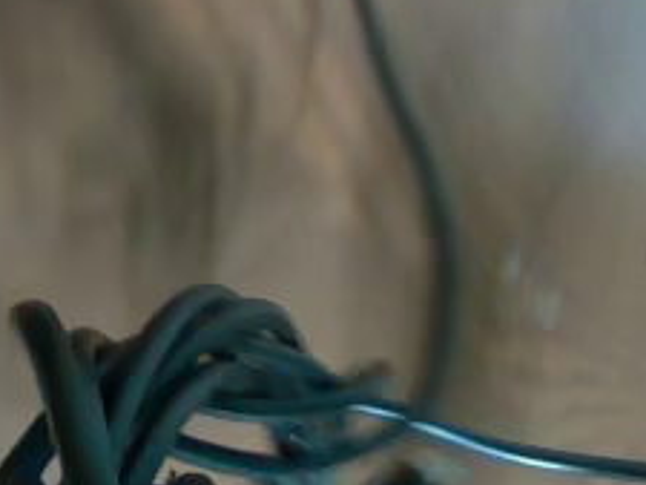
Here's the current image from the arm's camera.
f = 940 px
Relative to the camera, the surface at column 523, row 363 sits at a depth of 49.7 cm.
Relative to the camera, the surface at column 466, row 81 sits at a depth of 35.7 cm.
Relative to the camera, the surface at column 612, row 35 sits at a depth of 43.7 cm.
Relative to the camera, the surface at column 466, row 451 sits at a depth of 48.5 cm.
